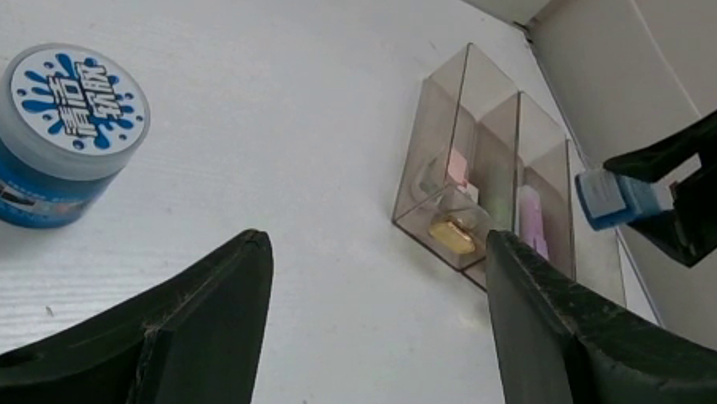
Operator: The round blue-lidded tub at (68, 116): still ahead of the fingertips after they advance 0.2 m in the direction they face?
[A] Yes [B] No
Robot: [B]
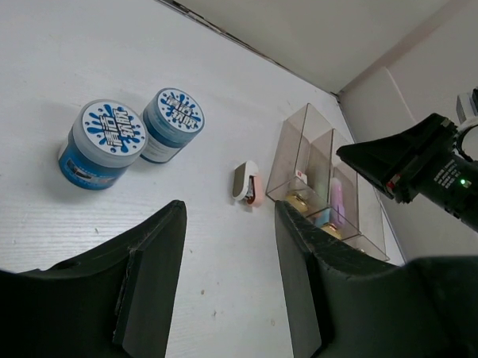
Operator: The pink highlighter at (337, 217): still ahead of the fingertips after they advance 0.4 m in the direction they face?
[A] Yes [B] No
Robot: [B]
